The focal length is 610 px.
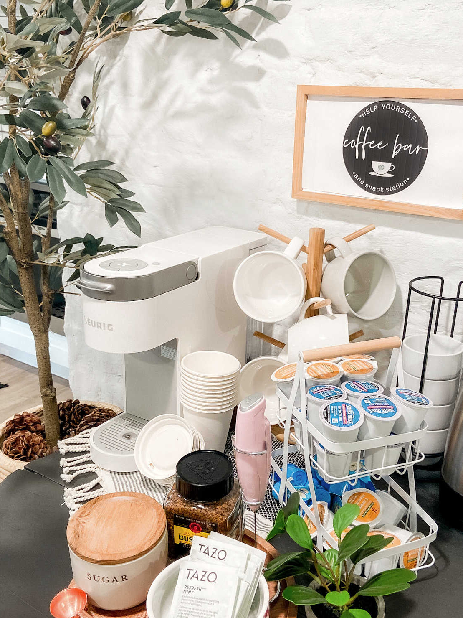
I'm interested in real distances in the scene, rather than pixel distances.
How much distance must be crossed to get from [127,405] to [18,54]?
0.81 metres

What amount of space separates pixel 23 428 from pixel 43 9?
3.46 ft

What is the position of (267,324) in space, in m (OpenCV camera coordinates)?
(0.09, 0.04, 1.54)

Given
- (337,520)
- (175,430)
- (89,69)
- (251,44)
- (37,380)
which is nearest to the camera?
(337,520)

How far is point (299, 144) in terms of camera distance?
1366 millimetres

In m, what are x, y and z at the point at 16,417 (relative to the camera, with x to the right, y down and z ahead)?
(-0.61, 0.31, 1.73)

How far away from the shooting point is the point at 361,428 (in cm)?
88

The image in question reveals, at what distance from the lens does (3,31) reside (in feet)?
3.68

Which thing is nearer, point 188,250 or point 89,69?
point 188,250

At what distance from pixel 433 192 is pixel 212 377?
0.58m

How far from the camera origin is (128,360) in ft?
4.26

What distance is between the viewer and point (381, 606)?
2.43ft

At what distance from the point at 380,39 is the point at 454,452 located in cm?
82

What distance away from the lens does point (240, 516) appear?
89 cm

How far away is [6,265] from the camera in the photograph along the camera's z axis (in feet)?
5.14

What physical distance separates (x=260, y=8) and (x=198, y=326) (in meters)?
0.70

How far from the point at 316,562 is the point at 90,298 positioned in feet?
2.08

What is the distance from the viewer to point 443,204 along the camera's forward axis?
47.6 inches

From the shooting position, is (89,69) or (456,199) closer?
(456,199)

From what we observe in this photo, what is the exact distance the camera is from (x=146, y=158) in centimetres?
169

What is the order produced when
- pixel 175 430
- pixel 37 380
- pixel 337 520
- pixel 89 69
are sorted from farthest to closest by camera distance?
pixel 37 380
pixel 89 69
pixel 175 430
pixel 337 520

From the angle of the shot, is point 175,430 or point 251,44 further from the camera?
point 251,44

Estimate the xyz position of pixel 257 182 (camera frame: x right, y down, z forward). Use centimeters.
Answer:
(6, -31, 149)
